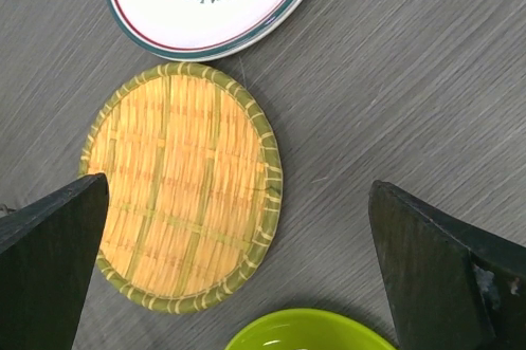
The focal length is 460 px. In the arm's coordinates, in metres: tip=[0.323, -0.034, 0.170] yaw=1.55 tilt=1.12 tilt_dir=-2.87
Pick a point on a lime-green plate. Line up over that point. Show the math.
Lime-green plate: at (302, 344)
Going straight down, the gripper lands at: (366, 201)
Offset right in the image ≈ -0.040 m
Offset up in the image ≈ -0.088 m
Image right, in the arm's axes = (cos(yaw), sin(yaw)) = (cos(1.55), sin(1.55)) = (0.021, 1.000)
Image up, in the arm's axes = (-sin(yaw), cos(yaw)) = (-1.000, 0.021)
Move = offset right · image right + offset up · image up = -0.040 · (0.021, 1.000) + (-0.088) · (-1.000, 0.021) = (0.087, -0.042) m
Target = tip + move = (0.323, -0.034) + (0.087, -0.042) = (0.410, -0.076) m
Length of the move = √(0.087² + (-0.042)²) = 0.097 m
Already lined up (within 0.02 m)? 0.097 ≥ 0.02, so no
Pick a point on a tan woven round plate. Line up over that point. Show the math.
Tan woven round plate: at (183, 148)
Going straight down, the gripper lands at: (366, 201)
Offset right in the image ≈ -0.131 m
Offset up in the image ≈ 0.039 m
Image right, in the arm's axes = (cos(yaw), sin(yaw)) = (cos(1.55), sin(1.55)) = (0.021, 1.000)
Image up, in the arm's axes = (-sin(yaw), cos(yaw)) = (-1.000, 0.021)
Move = offset right · image right + offset up · image up = -0.131 · (0.021, 1.000) + 0.039 · (-1.000, 0.021) = (-0.042, -0.130) m
Target = tip + move = (0.323, -0.034) + (-0.042, -0.130) = (0.281, -0.164) m
Length of the move = √((-0.042)² + (-0.130)²) = 0.137 m
Already lined up (within 0.02 m)? 0.137 ≥ 0.02, so no
